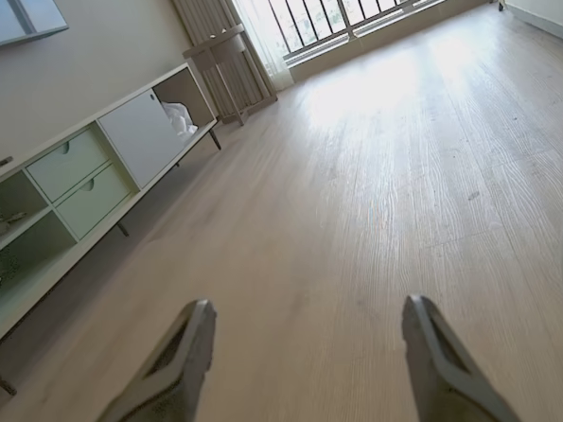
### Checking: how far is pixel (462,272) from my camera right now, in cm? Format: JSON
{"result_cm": 87}

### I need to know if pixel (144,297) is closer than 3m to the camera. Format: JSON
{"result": true}

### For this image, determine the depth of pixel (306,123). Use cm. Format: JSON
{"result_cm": 234}

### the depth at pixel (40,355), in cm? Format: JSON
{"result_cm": 140}

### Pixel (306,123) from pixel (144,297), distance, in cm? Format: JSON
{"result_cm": 126}

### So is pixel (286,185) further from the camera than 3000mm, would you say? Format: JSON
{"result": false}

